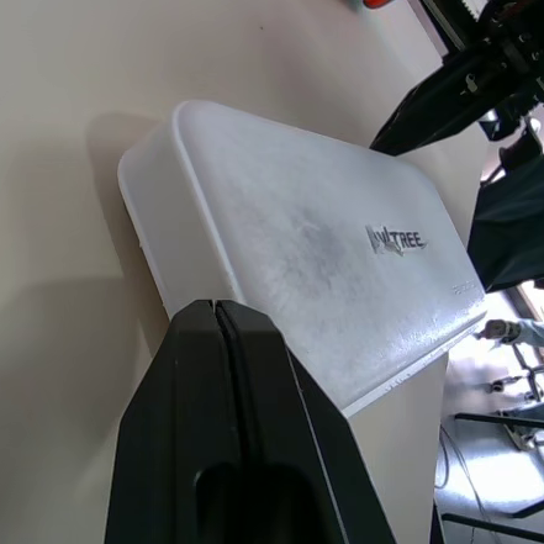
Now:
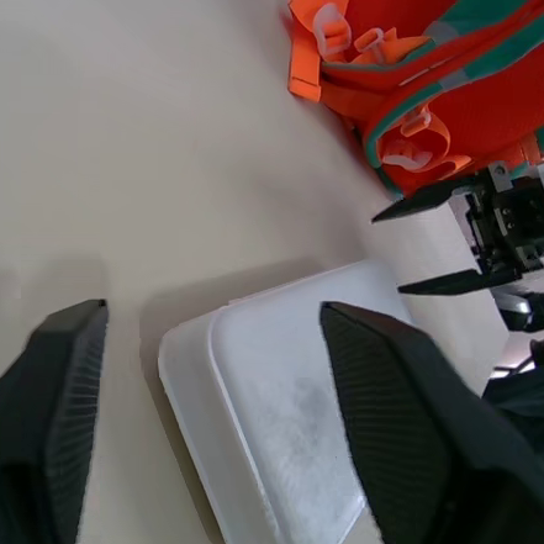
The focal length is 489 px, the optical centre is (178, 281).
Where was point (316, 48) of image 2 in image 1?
out of view
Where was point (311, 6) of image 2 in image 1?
out of view
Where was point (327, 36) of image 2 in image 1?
out of view
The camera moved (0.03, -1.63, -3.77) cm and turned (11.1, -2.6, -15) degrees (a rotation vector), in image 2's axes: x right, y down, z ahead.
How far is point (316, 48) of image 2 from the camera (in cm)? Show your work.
Same point in image 1: out of view, so can't triangulate
Estimated depth ≈ 42.5 cm
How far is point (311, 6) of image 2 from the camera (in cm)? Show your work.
Same point in image 1: out of view, so can't triangulate
Estimated depth ≈ 43.8 cm
